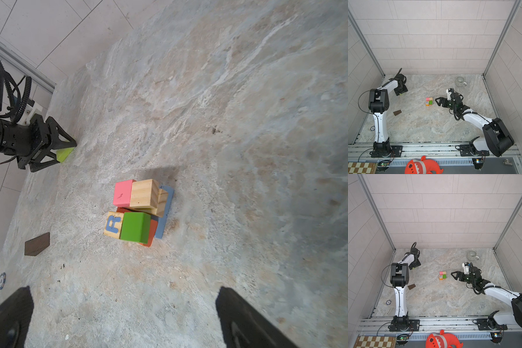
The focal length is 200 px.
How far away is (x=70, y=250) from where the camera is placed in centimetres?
31.7

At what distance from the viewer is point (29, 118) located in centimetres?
38.4

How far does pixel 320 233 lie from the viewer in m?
0.182

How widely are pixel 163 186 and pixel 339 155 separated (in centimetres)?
15.2

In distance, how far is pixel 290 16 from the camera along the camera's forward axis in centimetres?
26.3

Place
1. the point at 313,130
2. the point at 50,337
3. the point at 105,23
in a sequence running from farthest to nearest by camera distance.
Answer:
the point at 105,23, the point at 50,337, the point at 313,130

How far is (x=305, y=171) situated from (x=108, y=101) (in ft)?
1.177

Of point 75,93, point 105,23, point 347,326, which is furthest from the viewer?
point 75,93

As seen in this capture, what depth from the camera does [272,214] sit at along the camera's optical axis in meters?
0.200

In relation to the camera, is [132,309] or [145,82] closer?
[132,309]

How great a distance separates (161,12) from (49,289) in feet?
1.790

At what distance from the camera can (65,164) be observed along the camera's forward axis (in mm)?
426

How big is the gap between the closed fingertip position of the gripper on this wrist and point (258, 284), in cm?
13.9

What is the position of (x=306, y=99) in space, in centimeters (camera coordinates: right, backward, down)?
(11.6, -22.3, -6.3)

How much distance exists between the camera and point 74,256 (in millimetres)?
307

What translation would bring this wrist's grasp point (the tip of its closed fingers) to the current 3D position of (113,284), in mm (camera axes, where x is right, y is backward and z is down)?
(-57, -163, 86)

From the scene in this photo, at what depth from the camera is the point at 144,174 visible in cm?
29.0

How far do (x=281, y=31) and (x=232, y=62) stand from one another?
48mm

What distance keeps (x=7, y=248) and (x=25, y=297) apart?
0.595 metres

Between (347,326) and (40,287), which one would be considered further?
(40,287)

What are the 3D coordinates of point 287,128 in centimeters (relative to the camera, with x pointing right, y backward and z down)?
(10.1, -22.1, -3.9)

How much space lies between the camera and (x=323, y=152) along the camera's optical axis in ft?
0.660

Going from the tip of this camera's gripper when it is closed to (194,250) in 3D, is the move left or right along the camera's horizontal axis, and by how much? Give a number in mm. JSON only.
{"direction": "right", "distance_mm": 45}

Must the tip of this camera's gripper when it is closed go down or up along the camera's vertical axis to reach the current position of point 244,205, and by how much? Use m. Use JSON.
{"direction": "up", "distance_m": 0.026}

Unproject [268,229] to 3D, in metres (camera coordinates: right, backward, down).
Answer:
(0.079, -0.197, 0.046)

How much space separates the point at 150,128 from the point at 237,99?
0.400 ft

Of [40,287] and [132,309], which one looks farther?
[40,287]
